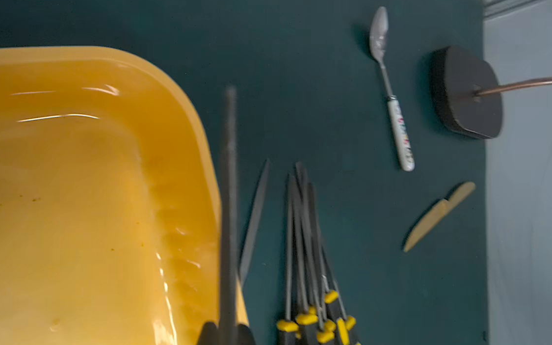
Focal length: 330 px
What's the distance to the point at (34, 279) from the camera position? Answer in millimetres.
160 mm
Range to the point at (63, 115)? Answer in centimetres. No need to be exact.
17 cm
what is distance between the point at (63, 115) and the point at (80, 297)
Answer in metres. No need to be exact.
0.10 m
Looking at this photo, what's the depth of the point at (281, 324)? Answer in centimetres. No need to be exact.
27 cm
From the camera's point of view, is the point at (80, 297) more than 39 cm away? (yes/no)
no
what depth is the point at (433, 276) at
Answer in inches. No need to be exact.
18 in
